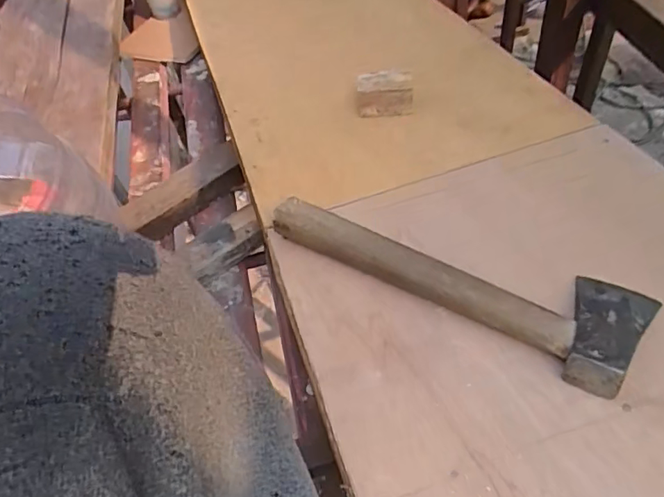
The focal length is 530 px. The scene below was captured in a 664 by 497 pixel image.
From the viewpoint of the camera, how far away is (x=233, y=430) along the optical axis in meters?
0.236

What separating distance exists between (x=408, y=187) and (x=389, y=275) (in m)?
0.144

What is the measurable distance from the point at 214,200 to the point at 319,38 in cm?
42.3

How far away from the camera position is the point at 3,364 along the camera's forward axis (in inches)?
5.45

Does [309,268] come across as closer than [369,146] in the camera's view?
Yes

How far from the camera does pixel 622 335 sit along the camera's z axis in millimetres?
397

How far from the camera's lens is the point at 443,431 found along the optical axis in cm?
38.6

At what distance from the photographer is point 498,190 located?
1.877 ft

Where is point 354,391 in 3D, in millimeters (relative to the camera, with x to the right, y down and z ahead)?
(18, 112, 415)

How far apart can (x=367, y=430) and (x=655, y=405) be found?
0.678ft

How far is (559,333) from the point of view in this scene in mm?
407

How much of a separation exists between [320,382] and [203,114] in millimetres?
762

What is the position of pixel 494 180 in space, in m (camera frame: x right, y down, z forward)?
(0.177, -0.074, 0.577)

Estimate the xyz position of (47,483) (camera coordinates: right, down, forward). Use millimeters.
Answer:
(-79, 65, 147)

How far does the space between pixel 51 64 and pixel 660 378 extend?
3.055ft

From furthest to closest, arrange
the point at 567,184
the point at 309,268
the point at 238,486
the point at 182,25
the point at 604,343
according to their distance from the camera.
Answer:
1. the point at 182,25
2. the point at 567,184
3. the point at 309,268
4. the point at 604,343
5. the point at 238,486

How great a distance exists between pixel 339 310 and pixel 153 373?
31.4cm

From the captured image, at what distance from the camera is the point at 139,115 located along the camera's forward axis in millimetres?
1022

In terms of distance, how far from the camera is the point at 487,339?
16.94 inches

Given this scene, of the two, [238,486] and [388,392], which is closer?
[238,486]

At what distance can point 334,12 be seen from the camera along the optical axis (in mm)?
993

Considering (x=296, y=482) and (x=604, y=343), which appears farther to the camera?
(x=604, y=343)

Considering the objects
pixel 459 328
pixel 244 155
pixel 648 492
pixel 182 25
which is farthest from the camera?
pixel 182 25
